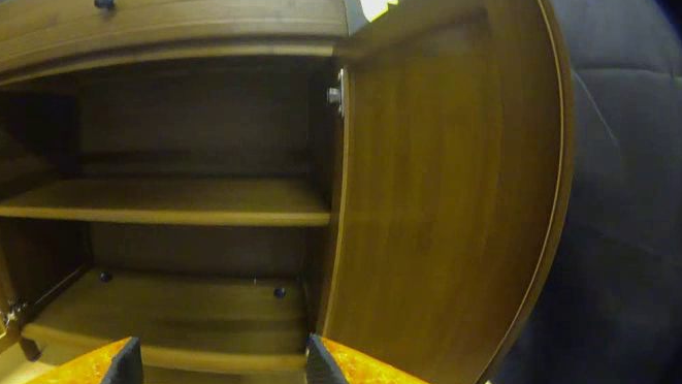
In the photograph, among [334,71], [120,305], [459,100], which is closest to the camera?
[459,100]

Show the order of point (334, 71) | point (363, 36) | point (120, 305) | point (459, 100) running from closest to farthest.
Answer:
point (459, 100)
point (363, 36)
point (334, 71)
point (120, 305)

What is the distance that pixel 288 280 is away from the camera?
0.741 metres

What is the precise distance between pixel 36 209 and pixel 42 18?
0.323 m

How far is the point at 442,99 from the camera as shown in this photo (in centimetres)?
19.3

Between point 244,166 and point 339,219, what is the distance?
363mm

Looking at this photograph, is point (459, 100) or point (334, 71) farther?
point (334, 71)

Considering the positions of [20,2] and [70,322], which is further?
[70,322]

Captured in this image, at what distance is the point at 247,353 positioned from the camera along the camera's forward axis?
45.9 cm

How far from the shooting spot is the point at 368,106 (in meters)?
0.304

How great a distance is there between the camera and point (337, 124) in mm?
378

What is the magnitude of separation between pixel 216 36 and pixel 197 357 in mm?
522

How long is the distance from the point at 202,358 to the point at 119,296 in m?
0.275

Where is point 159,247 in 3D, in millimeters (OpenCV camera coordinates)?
(-414, 148, 671)

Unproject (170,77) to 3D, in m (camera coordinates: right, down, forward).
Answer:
(-0.336, -0.281, 0.588)

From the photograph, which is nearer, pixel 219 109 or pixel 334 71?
pixel 334 71

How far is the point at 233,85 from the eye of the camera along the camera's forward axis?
2.054 feet

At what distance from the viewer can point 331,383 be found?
110mm

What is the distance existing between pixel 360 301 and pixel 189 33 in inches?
15.09

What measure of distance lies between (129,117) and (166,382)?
0.623 m

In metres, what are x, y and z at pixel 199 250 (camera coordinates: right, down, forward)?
(-0.319, 0.154, 0.695)

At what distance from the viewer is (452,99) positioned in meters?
0.183

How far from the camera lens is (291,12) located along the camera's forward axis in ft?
1.094
